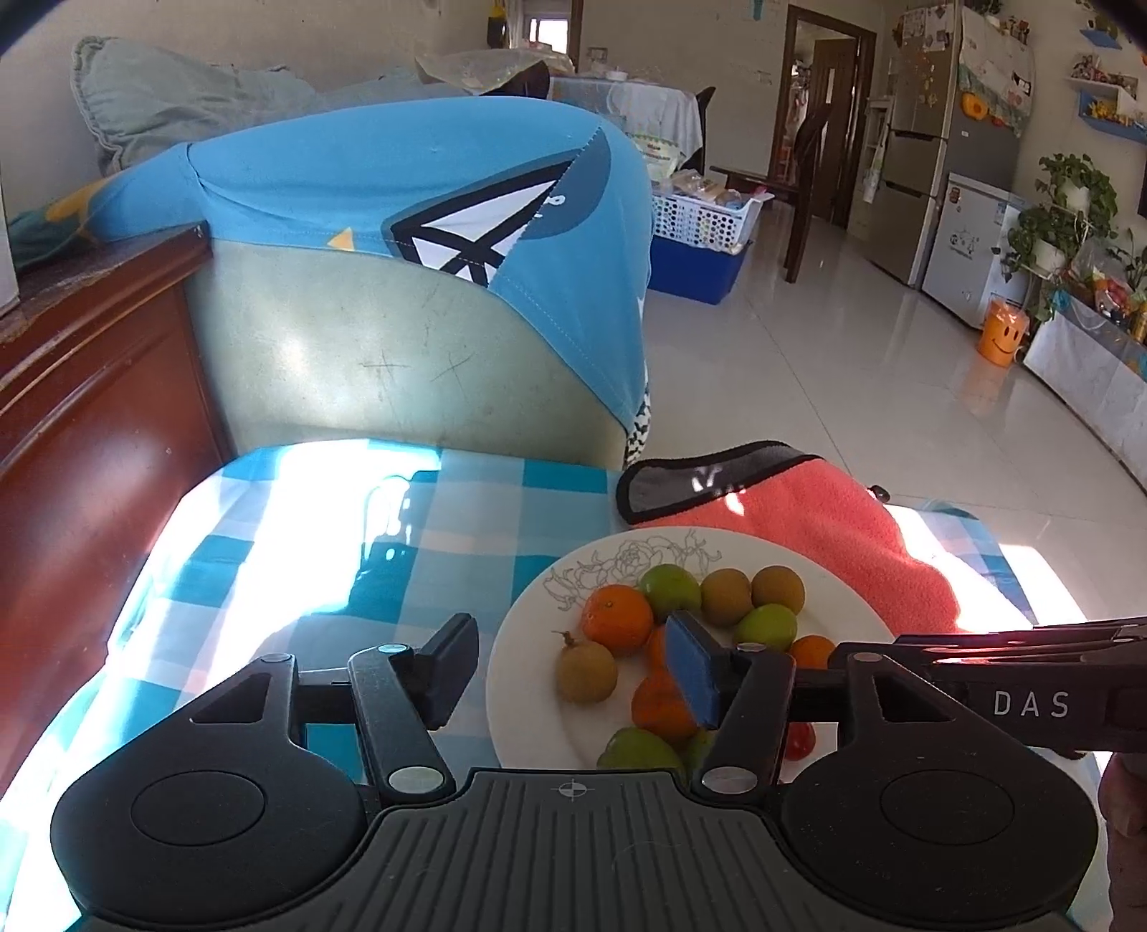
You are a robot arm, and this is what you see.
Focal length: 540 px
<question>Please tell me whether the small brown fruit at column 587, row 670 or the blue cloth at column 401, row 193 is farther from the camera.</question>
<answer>the blue cloth</answer>
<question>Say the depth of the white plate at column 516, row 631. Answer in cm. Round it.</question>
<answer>24cm</answer>
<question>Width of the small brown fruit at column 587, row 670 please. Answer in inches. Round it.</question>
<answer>1in</answer>
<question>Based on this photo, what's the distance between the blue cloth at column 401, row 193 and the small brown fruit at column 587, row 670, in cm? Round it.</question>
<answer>27cm</answer>
